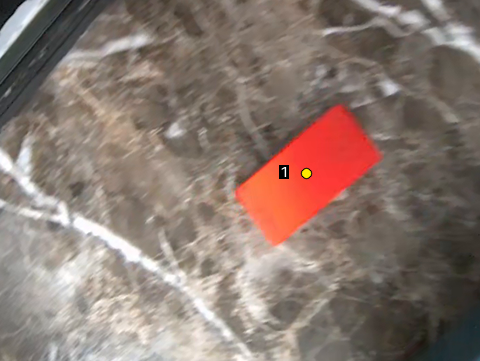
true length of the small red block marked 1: 0.06 metres
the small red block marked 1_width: 0.03 metres
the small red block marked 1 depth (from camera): 0.20 metres
